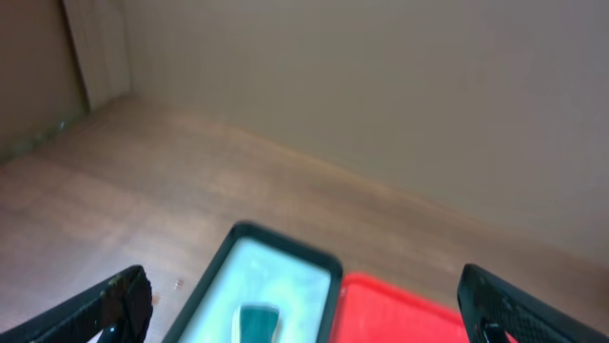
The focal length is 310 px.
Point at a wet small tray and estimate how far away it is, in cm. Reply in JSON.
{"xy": [271, 272], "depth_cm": 48.5}
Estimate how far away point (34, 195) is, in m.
0.49
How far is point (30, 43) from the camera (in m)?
0.53
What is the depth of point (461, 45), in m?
0.51
